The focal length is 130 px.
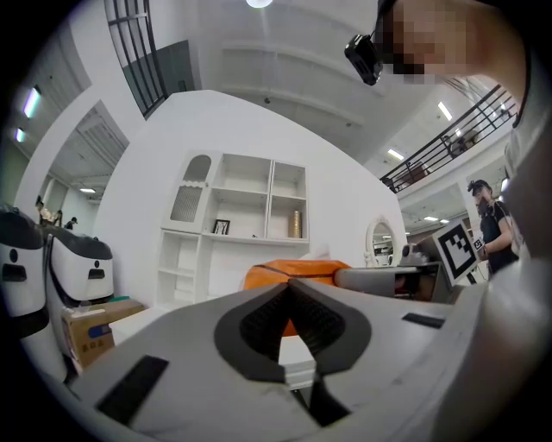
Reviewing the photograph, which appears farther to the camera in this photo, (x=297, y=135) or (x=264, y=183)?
(x=297, y=135)

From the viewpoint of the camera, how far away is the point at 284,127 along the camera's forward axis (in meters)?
1.48

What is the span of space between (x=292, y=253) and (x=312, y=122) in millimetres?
4377

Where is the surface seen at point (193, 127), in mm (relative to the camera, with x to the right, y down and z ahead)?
(-1065, -1116, 1220)

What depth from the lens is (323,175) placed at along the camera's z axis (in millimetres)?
1339

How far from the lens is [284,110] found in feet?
10.92

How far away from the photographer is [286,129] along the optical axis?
57.81 inches

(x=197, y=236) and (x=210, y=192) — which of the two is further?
(x=210, y=192)

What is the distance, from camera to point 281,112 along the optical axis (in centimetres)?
337.0

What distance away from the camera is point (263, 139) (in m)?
1.33

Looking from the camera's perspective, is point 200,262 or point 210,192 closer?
point 200,262

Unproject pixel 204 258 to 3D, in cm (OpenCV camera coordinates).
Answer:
(-50.3, 26.5, 77.1)

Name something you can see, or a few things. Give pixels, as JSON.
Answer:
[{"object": "pack", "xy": [297, 269]}]

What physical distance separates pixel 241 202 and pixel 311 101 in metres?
4.13

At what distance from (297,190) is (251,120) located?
3.795ft

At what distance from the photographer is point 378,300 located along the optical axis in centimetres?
5.9

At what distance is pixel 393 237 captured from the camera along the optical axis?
50.33 inches

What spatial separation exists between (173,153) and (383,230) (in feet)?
8.30
